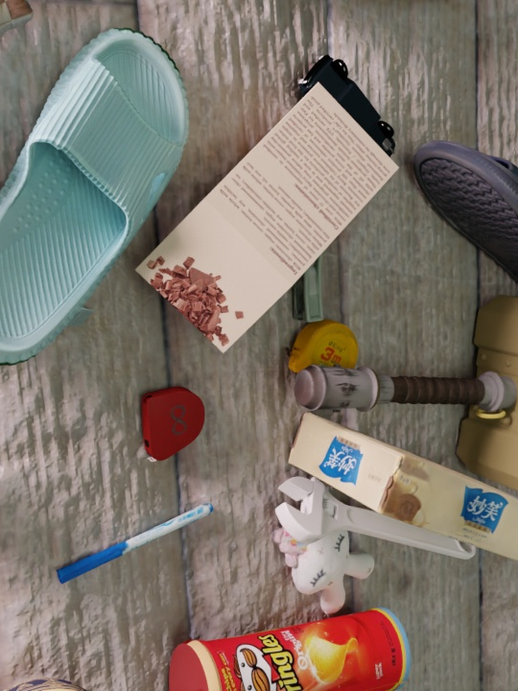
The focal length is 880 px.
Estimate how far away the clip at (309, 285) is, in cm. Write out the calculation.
Opposite edges: (317, 259), (318, 321)
Real size parallel to the image plane ≈ 5.6 cm
Size in pixels = √((318 − 317)² + (321 − 259)²) = 62 px
Distance = focal length × real size ÷ size in pixels = 880 × 5.6 ÷ 62 = 79.5 cm
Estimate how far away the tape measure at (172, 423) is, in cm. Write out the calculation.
Opposite edges: (169, 387), (169, 458)
Real size parallel to the image plane ≈ 6.0 cm
Size in pixels = 458 − 387 = 71 px
Distance = focal length × real size ÷ size in pixels = 880 × 6.0 ÷ 71 = 74.4 cm
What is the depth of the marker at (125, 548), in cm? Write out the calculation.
Opposite edges: (58, 577), (212, 505)
Real size parallel to the image plane ≈ 14.5 cm
Size in pixels = √((212 − 58)² + (577 − 505)²) = 170 px
Distance = focal length × real size ÷ size in pixels = 880 × 14.5 ÷ 170 = 75.1 cm
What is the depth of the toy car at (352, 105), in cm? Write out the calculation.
Opposite edges: (298, 81), (395, 143)
Real size parallel to the image plane ≈ 10.2 cm
Size in pixels = √((395 − 298)² + (143 − 81)²) = 115 px
Distance = focal length × real size ÷ size in pixels = 880 × 10.2 ÷ 115 = 78.1 cm
